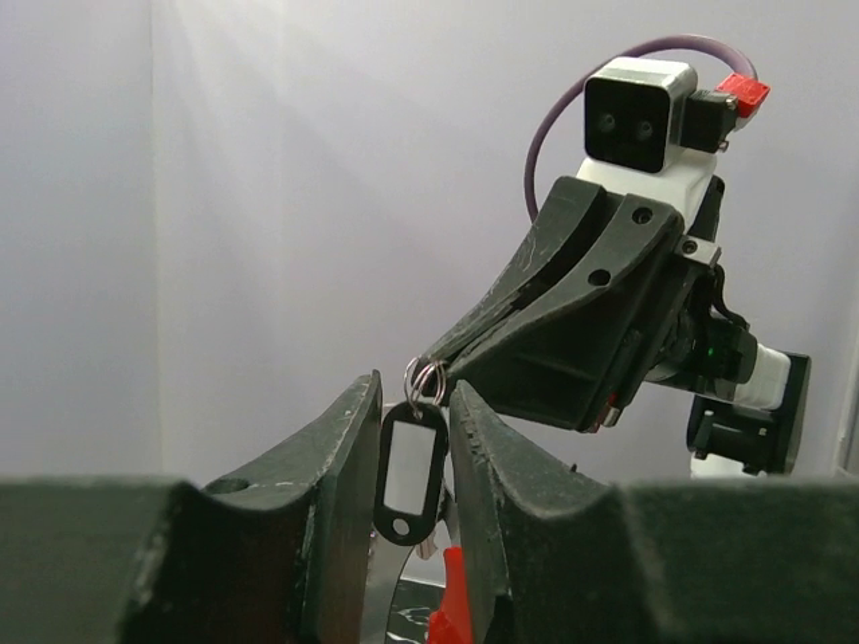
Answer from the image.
**Question:** Estimate the distance between the fingertips and the tag at (411, 456).
(A) 5.8 cm (B) 3.0 cm
**Answer:** B

